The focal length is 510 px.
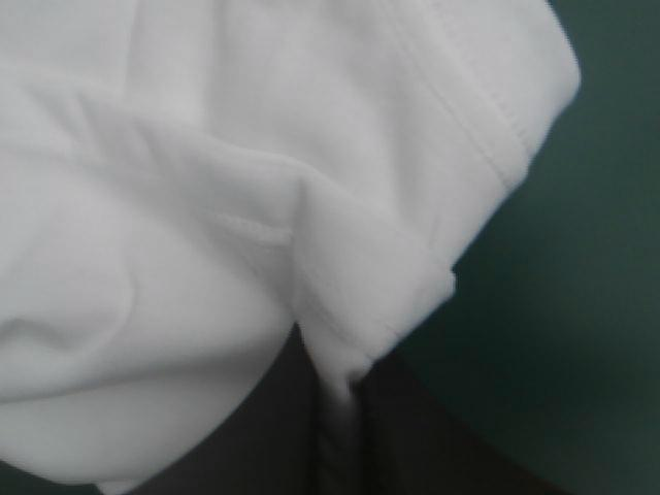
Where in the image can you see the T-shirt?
(206, 206)

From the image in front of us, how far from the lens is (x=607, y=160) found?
0.131 m

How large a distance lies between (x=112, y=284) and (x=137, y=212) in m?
0.019

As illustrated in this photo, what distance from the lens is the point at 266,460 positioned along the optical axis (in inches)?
2.62

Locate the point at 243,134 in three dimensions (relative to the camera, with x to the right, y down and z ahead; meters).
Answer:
(-0.020, -0.021, 0.120)

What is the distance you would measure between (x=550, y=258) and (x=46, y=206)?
13.1 centimetres

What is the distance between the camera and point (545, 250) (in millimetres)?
134

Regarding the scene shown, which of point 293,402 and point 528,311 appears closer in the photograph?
point 293,402

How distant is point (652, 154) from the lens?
5.08 inches

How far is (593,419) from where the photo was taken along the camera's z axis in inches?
5.16

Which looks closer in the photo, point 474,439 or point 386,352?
point 474,439

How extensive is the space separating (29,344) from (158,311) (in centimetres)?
3.4

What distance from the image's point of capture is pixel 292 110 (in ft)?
0.382

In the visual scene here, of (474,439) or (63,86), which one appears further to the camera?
(63,86)

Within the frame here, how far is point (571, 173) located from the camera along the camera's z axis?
0.133 metres

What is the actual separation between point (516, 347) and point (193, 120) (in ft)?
0.334

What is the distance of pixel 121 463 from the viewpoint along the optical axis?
0.426 ft

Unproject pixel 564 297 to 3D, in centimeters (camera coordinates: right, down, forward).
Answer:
(6.1, 1.9, 13.3)
